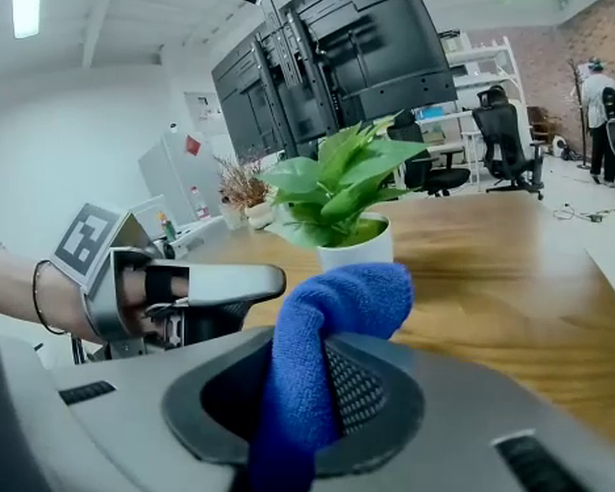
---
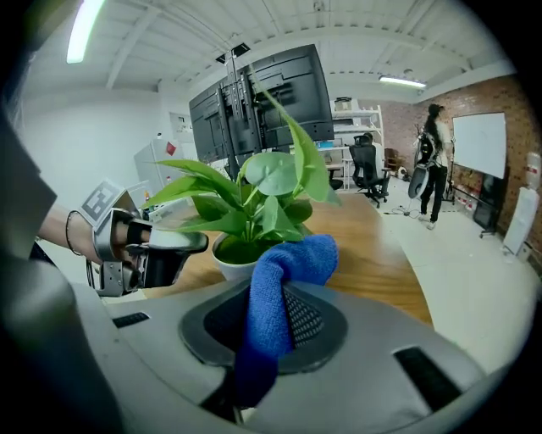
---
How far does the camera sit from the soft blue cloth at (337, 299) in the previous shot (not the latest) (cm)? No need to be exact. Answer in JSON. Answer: {"value_cm": 10}
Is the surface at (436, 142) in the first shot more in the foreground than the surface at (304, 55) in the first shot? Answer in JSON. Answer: {"value": false}
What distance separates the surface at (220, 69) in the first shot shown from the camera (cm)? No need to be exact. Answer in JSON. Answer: {"value_cm": 90}
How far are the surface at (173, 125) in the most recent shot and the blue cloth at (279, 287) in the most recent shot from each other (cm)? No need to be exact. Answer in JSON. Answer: {"value_cm": 285}
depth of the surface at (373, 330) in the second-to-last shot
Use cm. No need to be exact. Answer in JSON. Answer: {"value_cm": 11}
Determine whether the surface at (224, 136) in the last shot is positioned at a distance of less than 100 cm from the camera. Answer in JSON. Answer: {"value": true}
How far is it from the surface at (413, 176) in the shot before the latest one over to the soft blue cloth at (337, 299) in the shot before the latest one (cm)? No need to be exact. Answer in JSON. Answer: {"value_cm": 201}
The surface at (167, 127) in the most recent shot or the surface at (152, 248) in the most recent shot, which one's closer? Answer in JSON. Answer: {"value": "surface at (152, 248) in the most recent shot"}
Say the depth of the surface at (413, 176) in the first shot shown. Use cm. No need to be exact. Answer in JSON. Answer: {"value_cm": 171}
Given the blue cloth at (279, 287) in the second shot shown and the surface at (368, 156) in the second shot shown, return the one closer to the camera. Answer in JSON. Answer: {"value": "blue cloth at (279, 287) in the second shot shown"}
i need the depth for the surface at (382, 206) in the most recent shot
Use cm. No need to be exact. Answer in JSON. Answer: {"value_cm": 193}
